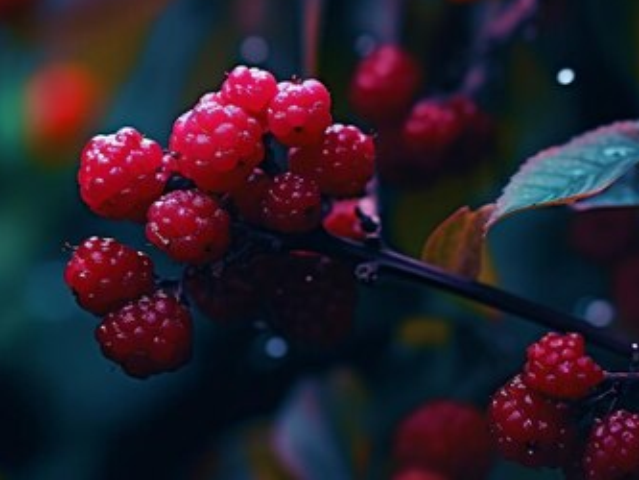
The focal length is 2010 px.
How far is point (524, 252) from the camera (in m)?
0.390
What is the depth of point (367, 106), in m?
0.377
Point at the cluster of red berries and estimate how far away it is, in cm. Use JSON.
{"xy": [210, 208], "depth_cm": 29.2}
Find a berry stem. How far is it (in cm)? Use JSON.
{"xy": [478, 294], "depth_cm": 30.4}
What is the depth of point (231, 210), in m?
0.300
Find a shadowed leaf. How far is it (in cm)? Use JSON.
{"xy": [580, 166], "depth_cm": 30.5}
